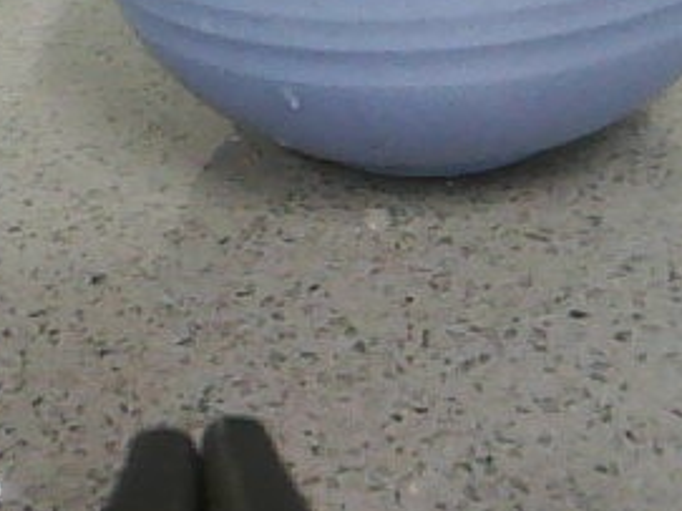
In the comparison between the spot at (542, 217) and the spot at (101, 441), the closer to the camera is the spot at (101, 441).
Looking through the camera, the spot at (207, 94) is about 23 cm away.
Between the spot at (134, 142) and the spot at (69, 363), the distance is 8 cm.
